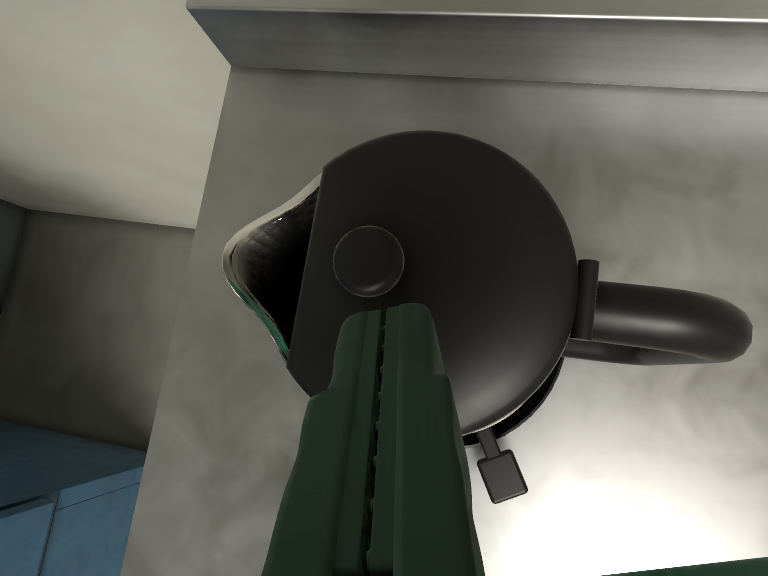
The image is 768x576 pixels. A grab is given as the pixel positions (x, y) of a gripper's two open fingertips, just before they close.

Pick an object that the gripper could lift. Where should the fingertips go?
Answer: [[312, 297], [429, 238]]

